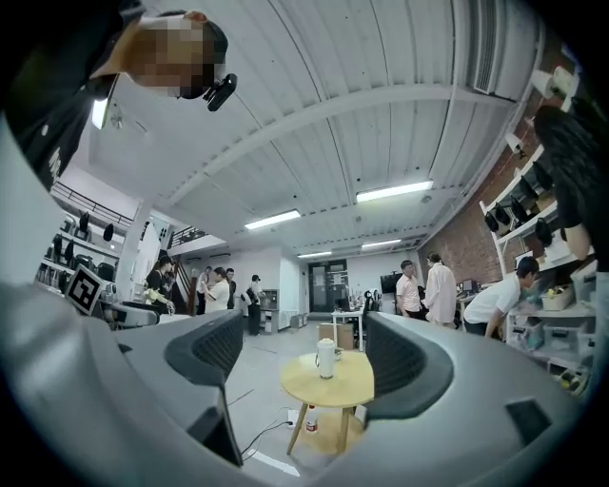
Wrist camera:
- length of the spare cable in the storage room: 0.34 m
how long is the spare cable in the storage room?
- 0.34 m
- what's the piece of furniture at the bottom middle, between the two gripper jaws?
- it's a small round-cornered table with a light yellowish top.
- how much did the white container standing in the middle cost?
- can't tell that from the photo
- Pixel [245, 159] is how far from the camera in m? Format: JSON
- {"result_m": 1.88}
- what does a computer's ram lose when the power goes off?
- the data stored in it
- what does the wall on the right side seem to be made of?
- reddish-brown brick
